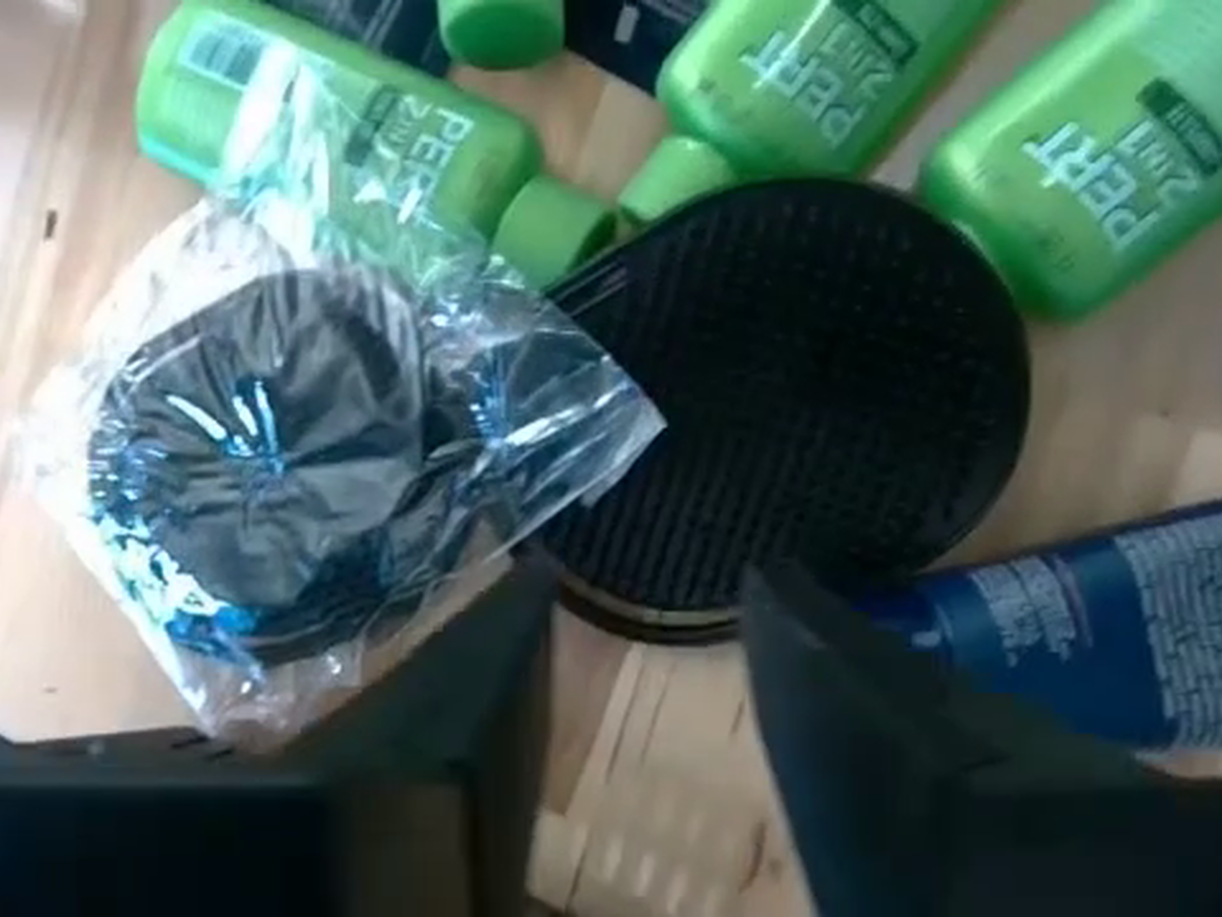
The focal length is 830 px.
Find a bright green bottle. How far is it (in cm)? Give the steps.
Pixel: (439, 154)
Endpoints: (346, 227), (409, 71)
Apparent span = √((409 - 346)² + (227 - 71)²) = 168 px
Real span ≈ 3.3 cm
Distance from the camera = focal length · real span / apparent span = 830 · 3.3 / 168 = 16.3 cm
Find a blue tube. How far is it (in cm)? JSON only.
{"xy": [1179, 627], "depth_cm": 13.8}
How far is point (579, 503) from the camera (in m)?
0.15
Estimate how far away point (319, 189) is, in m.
0.16
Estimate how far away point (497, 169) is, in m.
0.15
